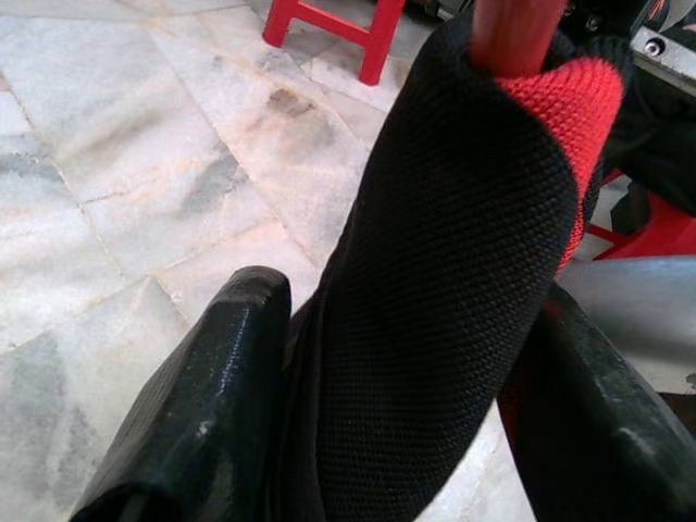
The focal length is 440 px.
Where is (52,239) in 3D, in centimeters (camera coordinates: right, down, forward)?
(-52.7, -3.3, 76.0)

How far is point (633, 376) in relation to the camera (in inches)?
2.41

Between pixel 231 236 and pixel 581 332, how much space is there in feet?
2.804

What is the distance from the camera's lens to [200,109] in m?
0.991

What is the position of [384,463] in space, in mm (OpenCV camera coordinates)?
(4, 30, 63)

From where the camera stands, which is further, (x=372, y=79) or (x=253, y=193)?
(x=372, y=79)

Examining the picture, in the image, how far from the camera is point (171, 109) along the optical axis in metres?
0.963

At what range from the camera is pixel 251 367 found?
0.064 m

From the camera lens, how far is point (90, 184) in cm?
82.6

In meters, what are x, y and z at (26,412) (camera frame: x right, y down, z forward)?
(-0.482, 0.227, 0.639)

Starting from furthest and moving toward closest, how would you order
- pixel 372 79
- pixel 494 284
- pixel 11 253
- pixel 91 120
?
pixel 372 79 → pixel 91 120 → pixel 11 253 → pixel 494 284

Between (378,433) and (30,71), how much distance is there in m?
1.144

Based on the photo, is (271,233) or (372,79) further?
(372,79)

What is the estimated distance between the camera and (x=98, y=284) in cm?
75.1

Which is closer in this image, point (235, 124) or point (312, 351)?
point (312, 351)

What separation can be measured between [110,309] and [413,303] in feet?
2.635

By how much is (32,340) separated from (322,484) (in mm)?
802

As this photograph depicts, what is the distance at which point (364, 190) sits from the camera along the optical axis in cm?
6.8

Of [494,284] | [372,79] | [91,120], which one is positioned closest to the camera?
[494,284]

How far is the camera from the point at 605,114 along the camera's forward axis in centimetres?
5.8

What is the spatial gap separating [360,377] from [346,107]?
1170 mm

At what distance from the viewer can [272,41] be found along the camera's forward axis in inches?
45.91

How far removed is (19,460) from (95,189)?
46.6 cm
